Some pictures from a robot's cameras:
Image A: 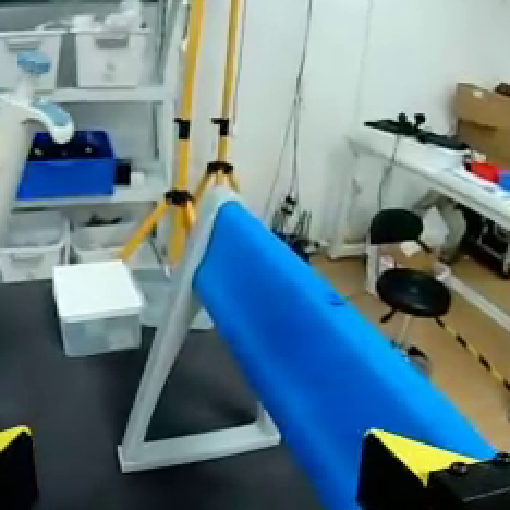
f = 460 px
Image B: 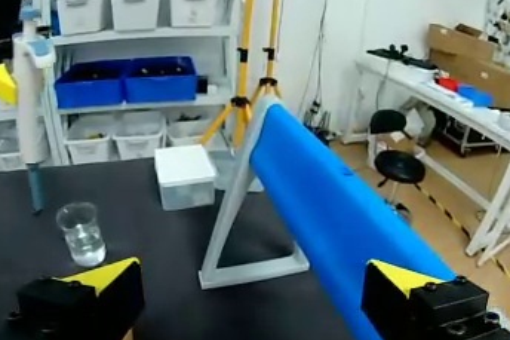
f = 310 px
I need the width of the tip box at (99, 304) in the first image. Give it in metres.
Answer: Roughly 0.108 metres.
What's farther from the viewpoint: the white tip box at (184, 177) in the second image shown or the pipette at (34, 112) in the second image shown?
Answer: The white tip box, it's more distant.
